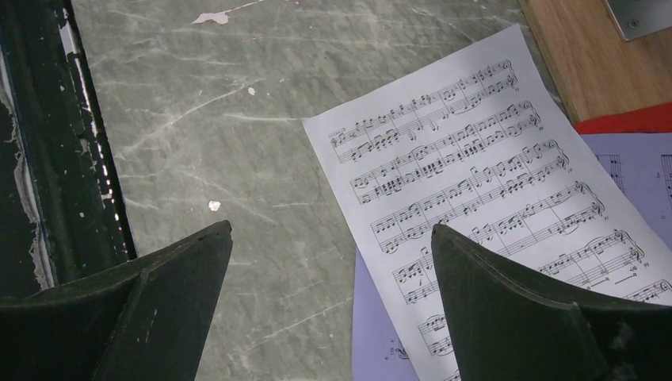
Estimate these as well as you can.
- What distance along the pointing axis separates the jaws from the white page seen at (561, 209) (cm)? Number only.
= 8.4
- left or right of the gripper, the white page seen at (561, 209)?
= right
